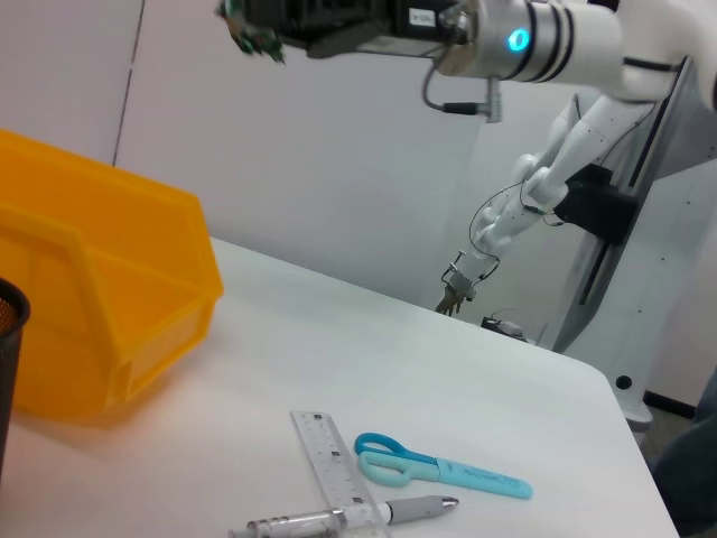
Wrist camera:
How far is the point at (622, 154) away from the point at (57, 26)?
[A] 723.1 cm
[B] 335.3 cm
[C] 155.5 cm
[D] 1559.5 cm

C

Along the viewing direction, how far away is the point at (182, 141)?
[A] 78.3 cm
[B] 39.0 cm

A

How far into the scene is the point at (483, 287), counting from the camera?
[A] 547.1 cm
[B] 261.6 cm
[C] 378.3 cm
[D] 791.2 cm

B

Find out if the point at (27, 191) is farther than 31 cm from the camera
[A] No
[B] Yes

B

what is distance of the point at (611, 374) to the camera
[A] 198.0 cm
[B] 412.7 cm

A

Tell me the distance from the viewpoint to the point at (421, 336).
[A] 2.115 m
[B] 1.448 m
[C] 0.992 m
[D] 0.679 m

D

